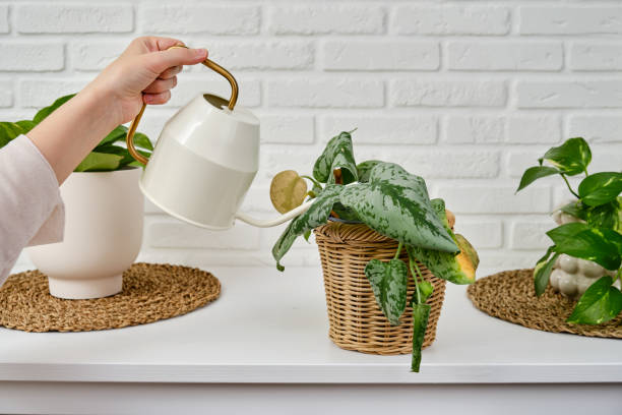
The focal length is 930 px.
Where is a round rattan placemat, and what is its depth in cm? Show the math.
Position in the image: (532, 307)
Edge pixels: (471, 285), (621, 336)
Apparent size = √((621 - 471)² + (336 - 285)²) = 158 px
Actual size ≈ 21.9 cm
Depth = focal length · actual size / apparent size = 930 · 21.9 / 158 = 128.9 cm
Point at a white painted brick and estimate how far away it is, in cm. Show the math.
Position in the image: (504, 56)
Edge pixels: (448, 55), (562, 56)
Apparent size = √((562 - 448)² + (56 - 55)²) = 114 px
Actual size ≈ 18.6 cm
Depth = focal length · actual size / apparent size = 930 · 18.6 / 114 = 151.7 cm
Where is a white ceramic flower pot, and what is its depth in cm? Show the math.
Position in the image: (95, 235)
Edge pixels: (67, 298), (124, 169)
Apparent size = √((124 - 67)² + (298 - 169)²) = 141 px
Actual size ≈ 18.9 cm
Depth = focal length · actual size / apparent size = 930 · 18.9 / 141 = 124.7 cm
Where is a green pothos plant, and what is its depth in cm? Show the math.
Position in the image: (384, 216)
Edge pixels: (285, 171), (468, 283)
Apparent size = √((468 - 285)² + (283 - 171)²) = 215 px
Actual size ≈ 23.6 cm
Depth = focal length · actual size / apparent size = 930 · 23.6 / 215 = 102.1 cm
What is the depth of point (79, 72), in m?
1.520
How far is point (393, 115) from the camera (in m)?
1.524
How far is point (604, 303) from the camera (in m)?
1.130
